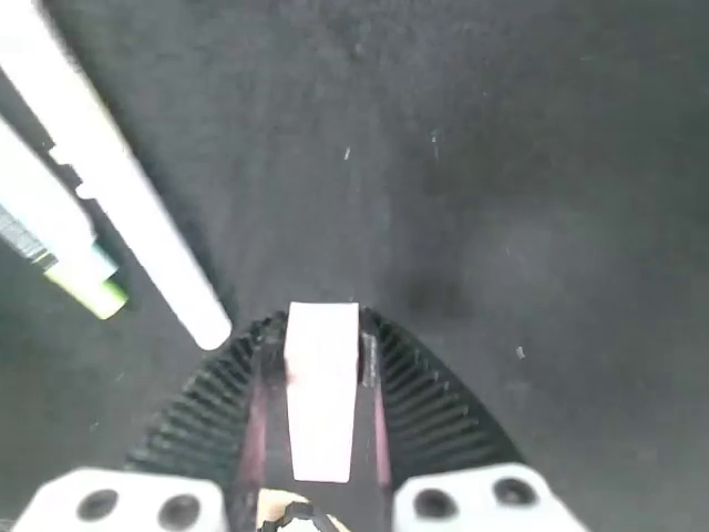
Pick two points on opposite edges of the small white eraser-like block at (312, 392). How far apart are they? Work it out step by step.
True size ≈ 1.7 cm
Endpoints: (287, 392), (355, 393)
Apparent size = √((355 − 287)² + (393 − 392)²) = 68 px
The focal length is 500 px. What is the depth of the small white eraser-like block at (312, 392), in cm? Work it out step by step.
Distance from the camera = focal length × true size ÷ apparent size = 500 × 1.7 ÷ 68 = 12.5 cm
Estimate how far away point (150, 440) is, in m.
0.088
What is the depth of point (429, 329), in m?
0.181
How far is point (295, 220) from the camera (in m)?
0.160
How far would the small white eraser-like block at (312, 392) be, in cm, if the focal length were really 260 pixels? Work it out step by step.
Distance from the camera = focal length × true size ÷ apparent size = 260 × 1.7 ÷ 68 = 6.5 cm
